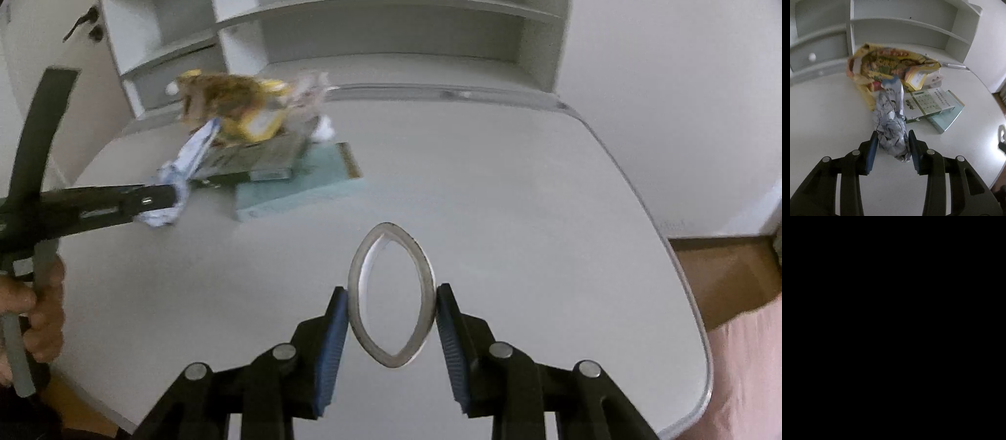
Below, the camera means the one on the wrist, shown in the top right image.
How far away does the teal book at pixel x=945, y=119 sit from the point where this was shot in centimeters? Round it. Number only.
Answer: 16
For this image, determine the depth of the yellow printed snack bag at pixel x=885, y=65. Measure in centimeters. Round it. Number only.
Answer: 16
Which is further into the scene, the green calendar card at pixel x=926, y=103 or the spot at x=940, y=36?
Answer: spot at x=940, y=36
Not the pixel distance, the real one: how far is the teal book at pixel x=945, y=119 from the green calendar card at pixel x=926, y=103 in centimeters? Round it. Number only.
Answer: 4
